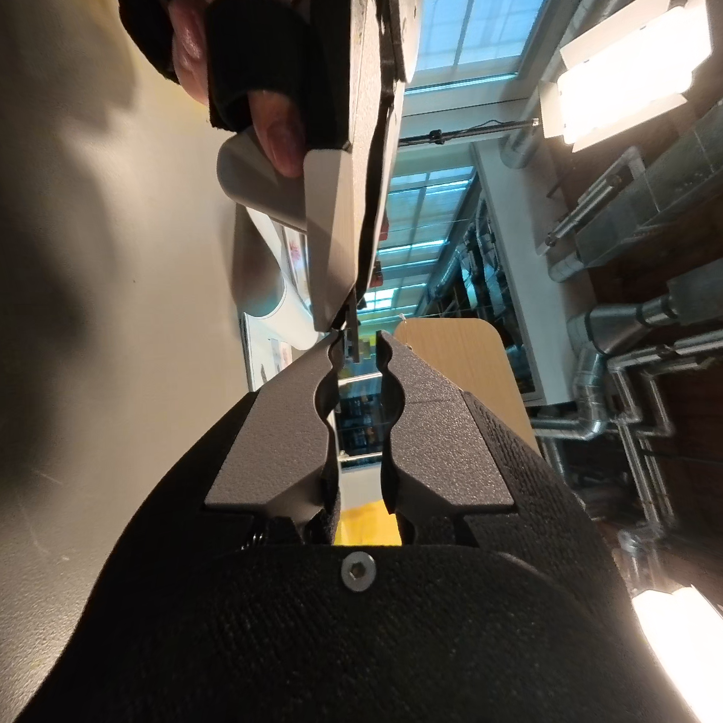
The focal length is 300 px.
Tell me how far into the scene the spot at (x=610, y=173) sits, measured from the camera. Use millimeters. Around 2315 millimeters.
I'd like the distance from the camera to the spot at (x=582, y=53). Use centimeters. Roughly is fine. Roughly 88 centimeters from the viewpoint.
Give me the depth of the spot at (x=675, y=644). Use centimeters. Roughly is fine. That's 50 centimeters.
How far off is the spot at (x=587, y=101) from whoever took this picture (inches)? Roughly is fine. Around 35 inches.
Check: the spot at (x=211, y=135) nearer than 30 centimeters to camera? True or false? true
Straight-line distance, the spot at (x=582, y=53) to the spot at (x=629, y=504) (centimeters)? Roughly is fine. About 349 centimeters.
